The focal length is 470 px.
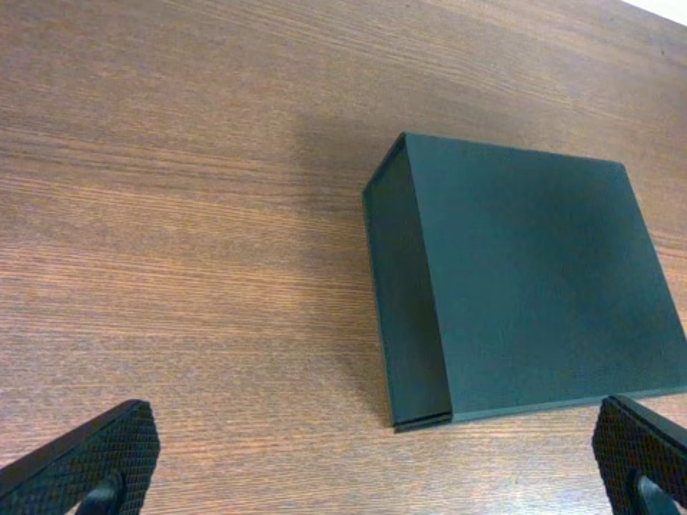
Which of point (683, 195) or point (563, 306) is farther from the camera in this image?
point (683, 195)

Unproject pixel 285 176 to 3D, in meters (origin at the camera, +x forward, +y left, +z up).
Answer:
(0.358, 0.043, 0.061)

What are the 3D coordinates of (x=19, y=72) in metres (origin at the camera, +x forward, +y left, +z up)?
(0.325, 0.215, 0.124)

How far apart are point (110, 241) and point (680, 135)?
25.92 inches

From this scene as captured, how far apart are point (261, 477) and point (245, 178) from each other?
20.1 centimetres

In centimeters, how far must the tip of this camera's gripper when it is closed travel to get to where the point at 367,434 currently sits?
22.4

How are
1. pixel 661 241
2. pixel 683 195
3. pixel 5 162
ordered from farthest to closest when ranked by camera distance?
pixel 683 195 → pixel 661 241 → pixel 5 162

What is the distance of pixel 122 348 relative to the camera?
0.279m

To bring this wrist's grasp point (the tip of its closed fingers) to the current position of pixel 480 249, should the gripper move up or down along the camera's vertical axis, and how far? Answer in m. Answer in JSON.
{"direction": "up", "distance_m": 0.039}

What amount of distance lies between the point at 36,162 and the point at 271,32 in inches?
8.50

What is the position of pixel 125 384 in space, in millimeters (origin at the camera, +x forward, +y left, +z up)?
(272, 123, -72)

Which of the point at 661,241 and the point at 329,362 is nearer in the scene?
the point at 329,362

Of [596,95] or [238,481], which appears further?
[596,95]

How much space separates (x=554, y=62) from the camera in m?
0.537

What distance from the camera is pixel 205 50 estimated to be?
14.97 inches

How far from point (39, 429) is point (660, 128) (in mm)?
687

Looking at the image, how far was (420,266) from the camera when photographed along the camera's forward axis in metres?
0.277

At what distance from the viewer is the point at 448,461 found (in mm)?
313

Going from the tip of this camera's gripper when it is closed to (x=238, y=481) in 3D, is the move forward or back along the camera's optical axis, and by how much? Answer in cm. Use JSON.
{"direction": "forward", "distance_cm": 17.6}

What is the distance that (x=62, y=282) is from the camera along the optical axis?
0.928ft

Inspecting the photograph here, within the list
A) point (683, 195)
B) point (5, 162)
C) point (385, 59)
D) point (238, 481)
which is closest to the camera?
point (238, 481)

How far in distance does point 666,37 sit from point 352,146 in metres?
0.595

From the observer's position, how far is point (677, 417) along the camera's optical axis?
390 mm

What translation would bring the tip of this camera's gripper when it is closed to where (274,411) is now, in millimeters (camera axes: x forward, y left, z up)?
(196, 49, -61)

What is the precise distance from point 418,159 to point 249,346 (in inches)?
6.35

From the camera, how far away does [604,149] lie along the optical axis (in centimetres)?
50.3

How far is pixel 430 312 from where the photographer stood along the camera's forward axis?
26.3 cm
